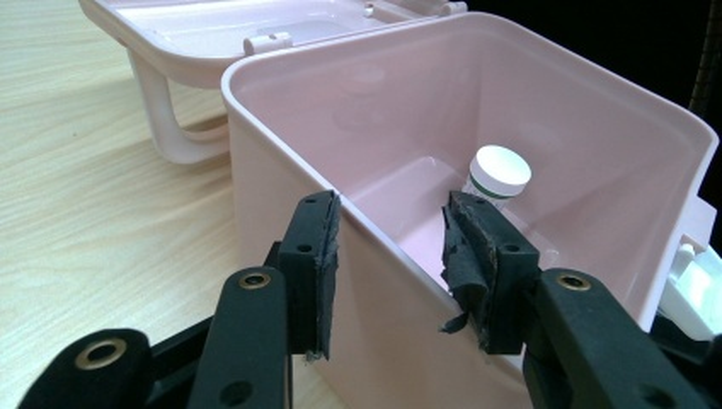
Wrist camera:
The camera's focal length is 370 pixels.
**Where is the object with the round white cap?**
Inside the pink box

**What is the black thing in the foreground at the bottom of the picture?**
It is a gripper with two black jaws that have worn, torn pads.

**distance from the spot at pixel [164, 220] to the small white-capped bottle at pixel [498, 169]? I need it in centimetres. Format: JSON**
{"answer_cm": 22.4}

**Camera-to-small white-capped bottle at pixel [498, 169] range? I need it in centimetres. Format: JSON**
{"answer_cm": 25.4}

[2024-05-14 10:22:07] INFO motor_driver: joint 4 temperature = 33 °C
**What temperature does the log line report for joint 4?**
33 °C

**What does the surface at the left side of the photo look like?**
It has a pale, light-coloured wood grain pattern.

